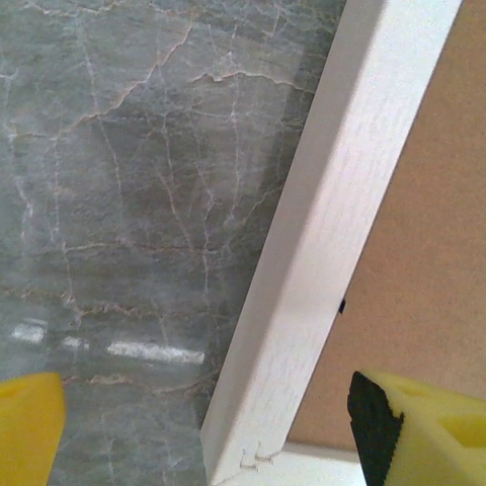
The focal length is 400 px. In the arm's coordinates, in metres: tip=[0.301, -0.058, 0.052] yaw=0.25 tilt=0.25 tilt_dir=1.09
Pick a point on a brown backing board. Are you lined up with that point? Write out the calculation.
Brown backing board: at (435, 314)
Spot straight below the gripper: (184, 314)
Offset right in the image ≈ 0.094 m
Offset up in the image ≈ -0.008 m
Image right, in the arm's axes = (cos(yaw), sin(yaw)) = (cos(0.25), sin(0.25)) = (0.969, 0.247)
Image up, in the arm's axes = (-sin(yaw), cos(yaw)) = (-0.247, 0.969)
Move = offset right × image right + offset up × image up = 0.094 × (0.969, 0.247) + (-0.008) × (-0.247, 0.969) = (0.093, 0.015) m
Target = tip + move = (0.301, -0.058) + (0.093, 0.015) = (0.394, -0.043) m
Length of the move = √(0.093² + 0.015²) = 0.094 m
Lined up (within 0.02 m)? 0.094 ≥ 0.02, so no
